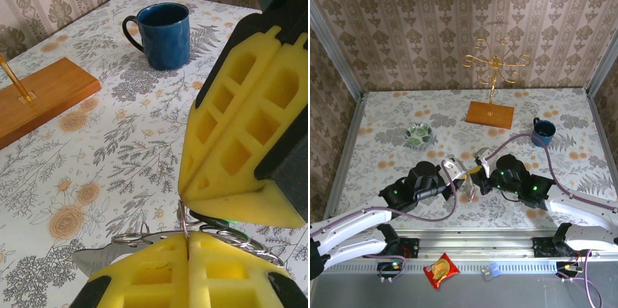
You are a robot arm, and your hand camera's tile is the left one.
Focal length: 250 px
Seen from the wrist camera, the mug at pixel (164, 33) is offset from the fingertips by 3.5 cm to the left.
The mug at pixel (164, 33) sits 39.8 cm from the camera.
